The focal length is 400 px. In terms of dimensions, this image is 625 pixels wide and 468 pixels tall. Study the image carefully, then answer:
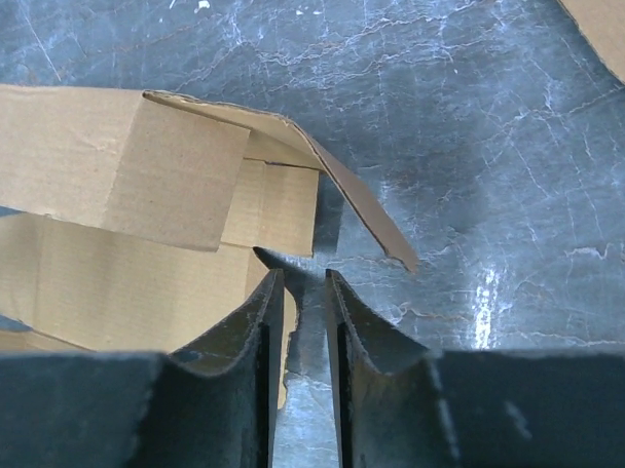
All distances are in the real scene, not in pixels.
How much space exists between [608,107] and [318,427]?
213 millimetres

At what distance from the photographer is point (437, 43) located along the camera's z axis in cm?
20.0

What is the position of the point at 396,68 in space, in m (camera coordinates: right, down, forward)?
(0.043, -0.086, 0.207)

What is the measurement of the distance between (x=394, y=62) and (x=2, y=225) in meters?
0.305

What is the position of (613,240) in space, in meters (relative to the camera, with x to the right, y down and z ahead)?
(0.134, 0.003, 0.178)

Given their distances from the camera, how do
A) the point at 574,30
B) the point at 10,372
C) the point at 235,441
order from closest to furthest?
the point at 10,372 → the point at 235,441 → the point at 574,30

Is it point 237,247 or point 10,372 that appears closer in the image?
point 10,372

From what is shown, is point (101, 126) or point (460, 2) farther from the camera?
point (460, 2)

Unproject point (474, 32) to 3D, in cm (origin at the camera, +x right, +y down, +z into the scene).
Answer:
(7.9, -9.9, 19.5)

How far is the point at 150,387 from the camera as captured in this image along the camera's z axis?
0.033 m

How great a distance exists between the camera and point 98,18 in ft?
0.881

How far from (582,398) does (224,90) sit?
0.241m

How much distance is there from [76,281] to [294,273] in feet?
0.527

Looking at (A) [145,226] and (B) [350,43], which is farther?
(B) [350,43]

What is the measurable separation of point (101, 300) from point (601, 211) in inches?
11.36

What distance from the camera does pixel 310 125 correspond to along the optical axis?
0.222m

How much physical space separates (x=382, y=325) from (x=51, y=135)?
0.449 feet

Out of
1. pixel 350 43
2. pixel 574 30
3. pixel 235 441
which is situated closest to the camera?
pixel 235 441

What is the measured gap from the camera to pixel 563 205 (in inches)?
7.24

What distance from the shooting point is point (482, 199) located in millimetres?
195

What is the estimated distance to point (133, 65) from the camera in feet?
0.852

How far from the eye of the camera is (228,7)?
23.7cm

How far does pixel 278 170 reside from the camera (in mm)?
214
